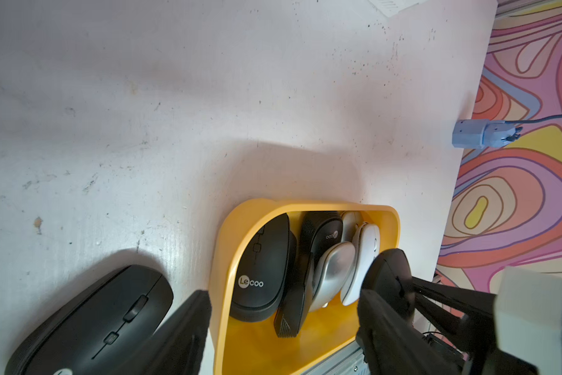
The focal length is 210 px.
### Two claims: the black mouse at (89, 336) is to the left of the white mouse at (366, 241), or the black mouse at (89, 336) is to the right of the white mouse at (366, 241), from the camera's view. Which direction appears in the true claim: right or left?
Left

### If I slice the image with a vertical cut through the gripper, which piece, right or left, would contain the black mouse at (89, 336)?
Left

### A laser rangefinder at the camera fires one pulse that strikes both the black mouse at (89, 336) and the white mouse at (366, 241). Does the reflection off the black mouse at (89, 336) come back earlier?
Yes

### Towing the black mouse at (89, 336) and the white mouse at (366, 241) away from the lens together, is the white mouse at (366, 241) the trailing one?
No

